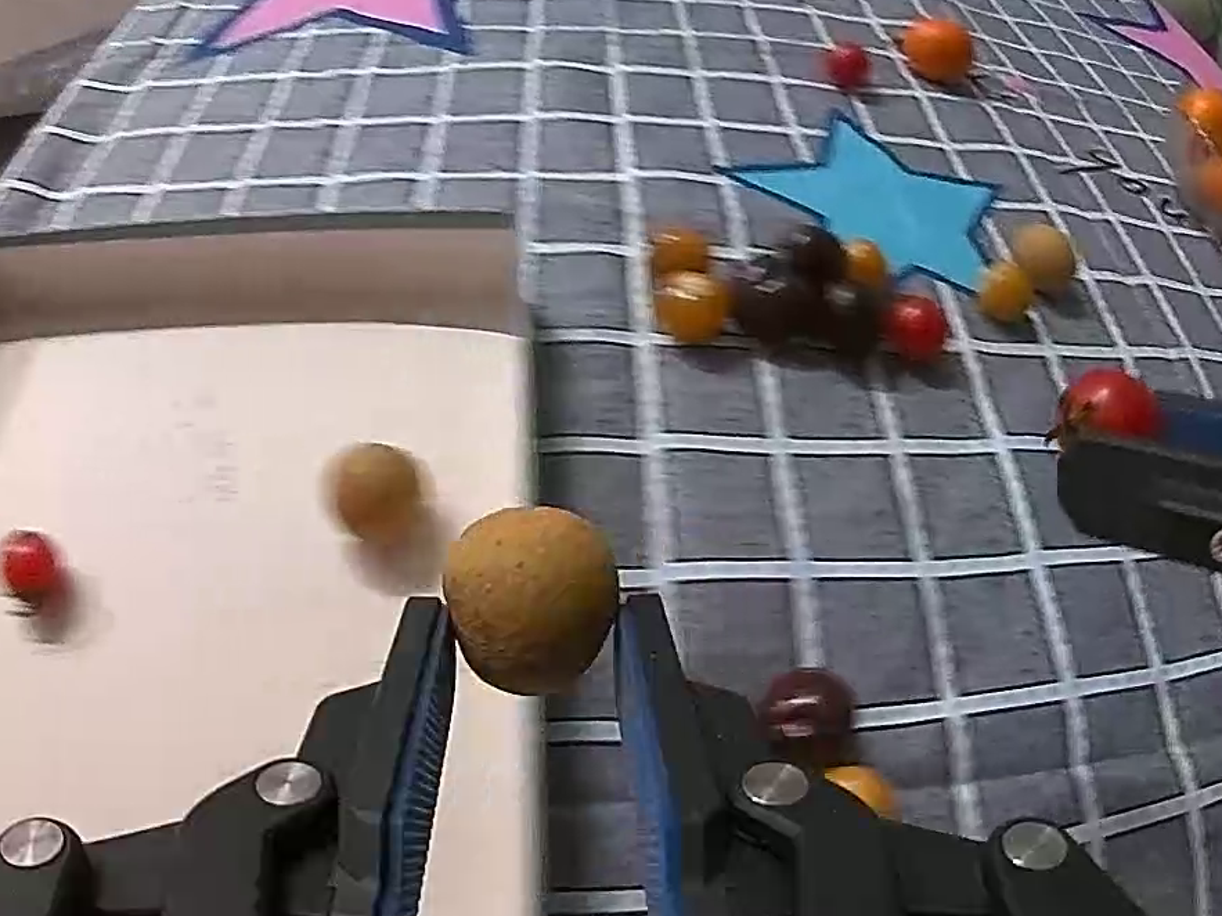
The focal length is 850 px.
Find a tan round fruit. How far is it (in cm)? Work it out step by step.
Location: (530, 599)
Endpoints: (508, 508), (563, 688)
Size in the image = √((563 - 508)² + (688 - 508)²) = 188 px
Actual size ≈ 2.6 cm
Depth = focal length × actual size / size in the image = 850 × 2.6 / 188 = 11.8 cm
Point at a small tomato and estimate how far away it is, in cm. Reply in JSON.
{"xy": [29, 565], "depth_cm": 19.5}
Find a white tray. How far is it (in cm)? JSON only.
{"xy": [237, 274], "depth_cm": 26.8}
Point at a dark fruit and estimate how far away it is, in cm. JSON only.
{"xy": [804, 703], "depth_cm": 18.0}
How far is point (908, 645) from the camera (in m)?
0.21
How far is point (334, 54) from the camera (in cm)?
38.6
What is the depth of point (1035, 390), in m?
0.26
